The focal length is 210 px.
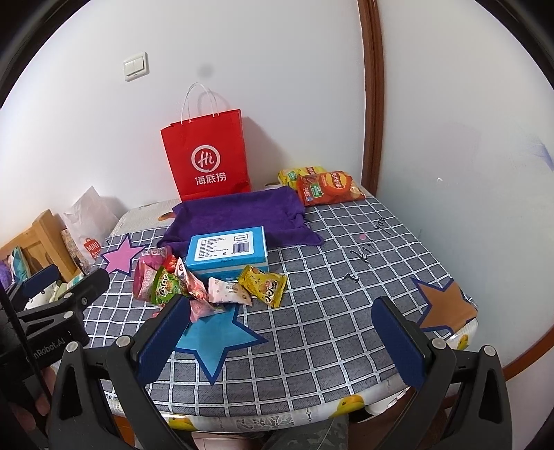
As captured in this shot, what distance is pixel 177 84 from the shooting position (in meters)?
0.481

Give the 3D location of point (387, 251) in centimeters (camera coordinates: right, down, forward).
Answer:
(23.5, 3.5, 43.0)

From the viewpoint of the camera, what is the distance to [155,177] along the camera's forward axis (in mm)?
646

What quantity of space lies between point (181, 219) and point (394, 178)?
0.715 metres

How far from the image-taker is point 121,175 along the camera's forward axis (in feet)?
1.971

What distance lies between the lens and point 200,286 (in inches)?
13.26

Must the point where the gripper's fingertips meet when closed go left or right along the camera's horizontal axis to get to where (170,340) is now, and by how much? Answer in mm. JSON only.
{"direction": "left", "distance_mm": 54}

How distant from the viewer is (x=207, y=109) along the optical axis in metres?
0.560

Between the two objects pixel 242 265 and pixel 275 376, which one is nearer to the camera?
pixel 275 376

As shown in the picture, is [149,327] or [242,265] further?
[242,265]

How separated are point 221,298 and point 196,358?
0.353 ft

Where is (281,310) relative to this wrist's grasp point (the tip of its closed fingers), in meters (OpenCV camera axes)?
(-0.001, 0.089, 0.210)

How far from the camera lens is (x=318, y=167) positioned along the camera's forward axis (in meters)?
0.701

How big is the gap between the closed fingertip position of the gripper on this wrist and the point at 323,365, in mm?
207

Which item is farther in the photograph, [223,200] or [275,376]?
[223,200]

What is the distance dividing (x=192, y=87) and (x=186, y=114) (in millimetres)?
94

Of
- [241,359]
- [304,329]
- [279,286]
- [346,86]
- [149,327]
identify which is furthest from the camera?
[346,86]

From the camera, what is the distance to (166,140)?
48.7 cm

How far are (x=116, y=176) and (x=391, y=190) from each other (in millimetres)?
1033

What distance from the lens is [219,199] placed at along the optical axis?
0.604 m

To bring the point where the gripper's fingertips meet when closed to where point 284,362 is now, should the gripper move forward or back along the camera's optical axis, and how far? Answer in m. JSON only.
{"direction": "forward", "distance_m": 0.139}

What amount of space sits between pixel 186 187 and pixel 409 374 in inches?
26.06

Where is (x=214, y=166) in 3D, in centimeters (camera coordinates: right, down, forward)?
(-19.3, -19.6, 56.7)

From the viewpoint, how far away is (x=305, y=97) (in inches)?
23.58

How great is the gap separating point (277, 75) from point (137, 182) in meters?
0.615

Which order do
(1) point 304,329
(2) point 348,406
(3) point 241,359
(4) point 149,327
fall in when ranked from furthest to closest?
(1) point 304,329 → (3) point 241,359 → (2) point 348,406 → (4) point 149,327

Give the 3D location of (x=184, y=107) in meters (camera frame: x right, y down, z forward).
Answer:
(-0.306, -0.404, 0.535)
